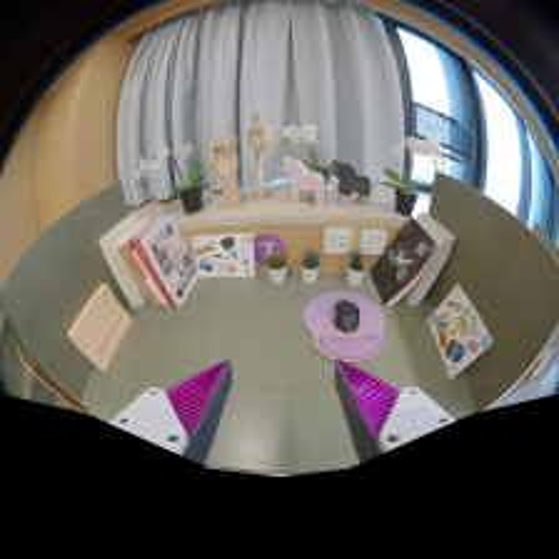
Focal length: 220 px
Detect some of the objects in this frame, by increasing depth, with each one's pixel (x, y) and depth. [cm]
- book: [445, 240]; 45.2 cm
- purple mouse pad: [368, 340]; 48.8 cm
- book: [108, 243]; 49.3 cm
- black computer mouse: [345, 313]; 52.5 cm
- book: [160, 248]; 56.5 cm
- wooden hand model: [220, 153]; 57.0 cm
- book: [400, 265]; 58.1 cm
- small potted plant: [405, 195]; 58.5 cm
- wooden mannequin figure: [258, 131]; 61.4 cm
- white potted orchid: [310, 136]; 61.6 cm
- black horse figurine: [350, 183]; 62.7 cm
- pink horse figurine: [303, 178]; 63.5 cm
- white potted orchid: [190, 188]; 65.5 cm
- small potted plant: [358, 268]; 66.8 cm
- small potted plant: [275, 263]; 67.4 cm
- small potted plant: [310, 265]; 67.8 cm
- purple round sign: [265, 245]; 69.3 cm
- book: [225, 255]; 70.6 cm

